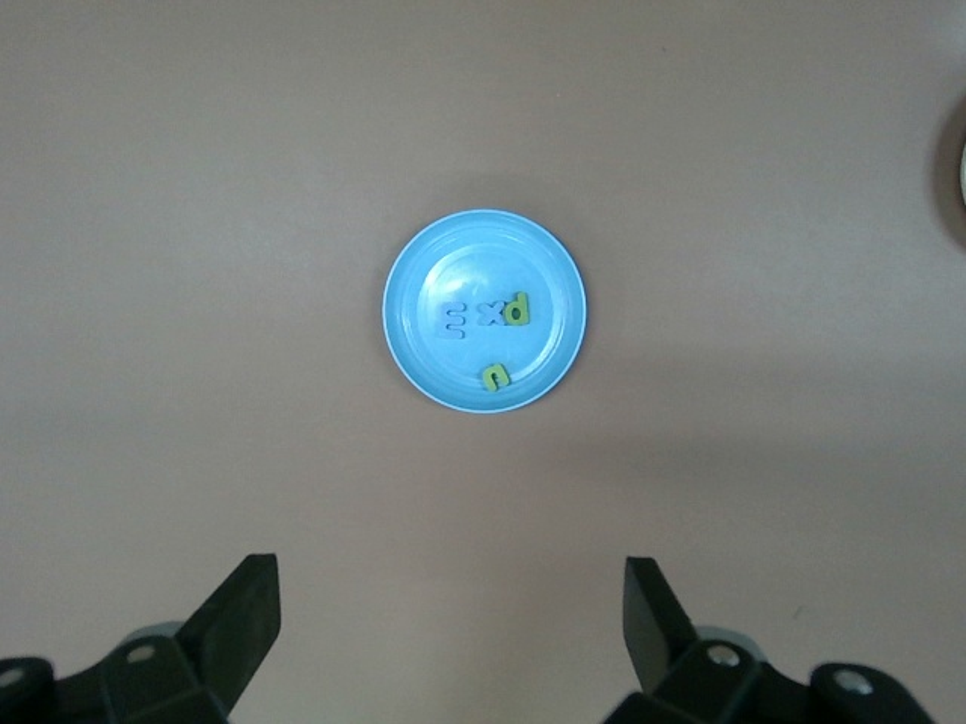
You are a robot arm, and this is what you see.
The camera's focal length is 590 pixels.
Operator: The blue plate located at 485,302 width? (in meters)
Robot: 0.198
